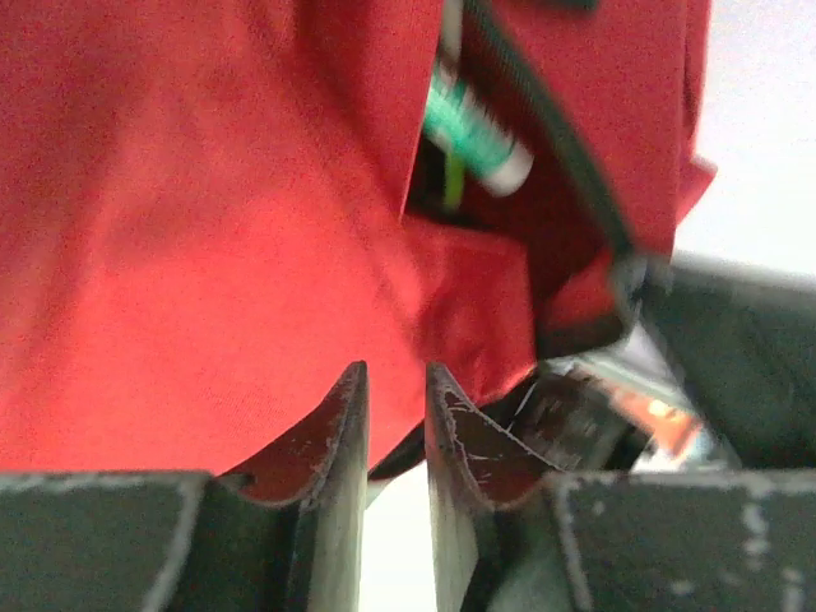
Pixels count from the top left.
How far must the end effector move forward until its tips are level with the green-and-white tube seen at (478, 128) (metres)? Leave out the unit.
0.078
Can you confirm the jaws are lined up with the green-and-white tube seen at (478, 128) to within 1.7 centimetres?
no
